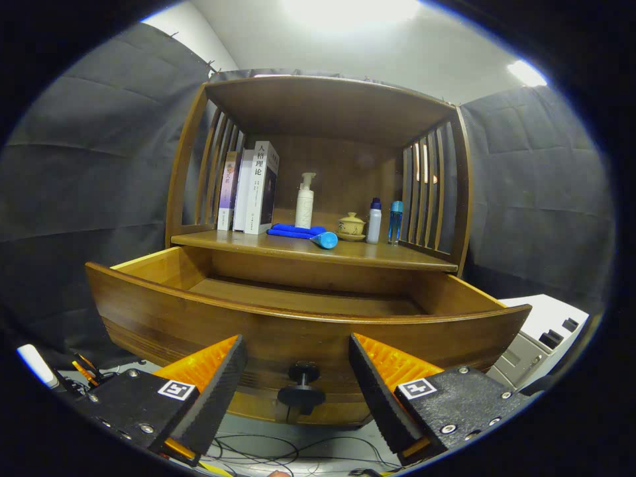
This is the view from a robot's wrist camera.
How far does the camera sit from the white pump bottle at pixel (305, 201)?
Answer:
Close to 56.2cm.
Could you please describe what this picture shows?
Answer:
The picture shows a robotic gripper in front of a brown wooden cabinet with a pulled-out drawer and a shelf holding books, bottles, a blue item and a small lidded vessel.
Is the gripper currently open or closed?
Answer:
The gripper is open.
how far is the blue bottle at pixel (395, 222) from the blue cloth at pixel (295, 230) in real life
Answer:
It comes to 28.7cm.
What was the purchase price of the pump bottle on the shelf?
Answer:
The price of the pump bottle cannot be determined from the photo.
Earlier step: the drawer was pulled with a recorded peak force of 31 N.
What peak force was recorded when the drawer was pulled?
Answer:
31 N.
